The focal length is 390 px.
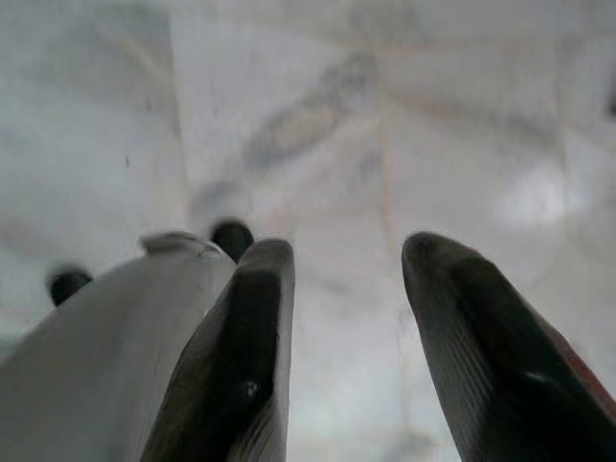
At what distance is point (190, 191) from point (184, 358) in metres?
0.61

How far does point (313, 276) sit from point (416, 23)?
0.47 meters

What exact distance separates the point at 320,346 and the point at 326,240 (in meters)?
0.19

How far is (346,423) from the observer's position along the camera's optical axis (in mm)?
698

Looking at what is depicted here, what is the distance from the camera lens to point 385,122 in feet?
2.20

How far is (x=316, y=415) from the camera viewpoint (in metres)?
0.69

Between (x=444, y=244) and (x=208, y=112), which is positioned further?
(x=208, y=112)

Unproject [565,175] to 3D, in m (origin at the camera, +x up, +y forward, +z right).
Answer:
(0.095, 0.742, 0.495)

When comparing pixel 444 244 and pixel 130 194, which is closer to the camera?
pixel 444 244

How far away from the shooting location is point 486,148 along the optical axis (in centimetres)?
70.5

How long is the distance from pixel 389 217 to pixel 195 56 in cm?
41.9

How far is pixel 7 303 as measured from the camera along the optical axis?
0.64 metres

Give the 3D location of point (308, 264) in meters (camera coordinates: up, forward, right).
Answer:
(-0.066, 0.668, 0.001)

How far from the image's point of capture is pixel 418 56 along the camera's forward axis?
67.4cm

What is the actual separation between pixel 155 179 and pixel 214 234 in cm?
13.1

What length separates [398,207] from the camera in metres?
0.68

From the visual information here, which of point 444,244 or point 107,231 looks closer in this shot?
point 444,244

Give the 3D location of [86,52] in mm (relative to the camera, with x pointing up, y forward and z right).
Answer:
(278, 622, -356)

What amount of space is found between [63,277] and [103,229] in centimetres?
10.3

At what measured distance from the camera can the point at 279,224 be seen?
2.157 feet

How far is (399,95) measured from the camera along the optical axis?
0.67 metres
